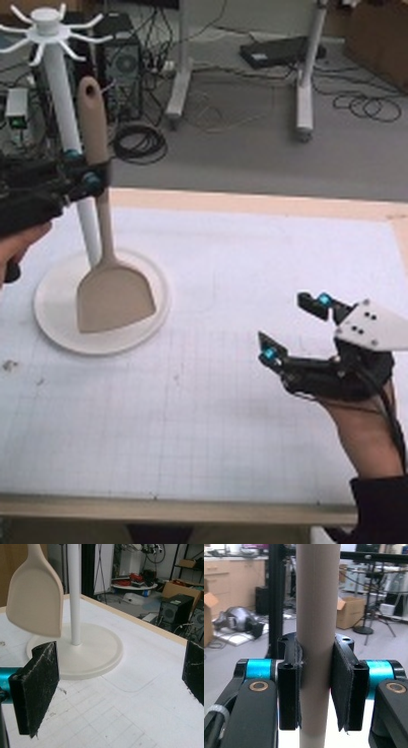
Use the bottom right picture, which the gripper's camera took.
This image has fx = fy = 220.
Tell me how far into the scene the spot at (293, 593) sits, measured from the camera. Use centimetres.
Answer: 375.8
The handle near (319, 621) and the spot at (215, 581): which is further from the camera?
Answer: spot at (215, 581)
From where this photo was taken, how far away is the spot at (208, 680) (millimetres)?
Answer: 1696
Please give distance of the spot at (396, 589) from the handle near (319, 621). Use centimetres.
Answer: 389.3
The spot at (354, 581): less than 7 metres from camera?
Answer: yes
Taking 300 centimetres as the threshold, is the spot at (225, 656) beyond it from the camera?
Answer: no
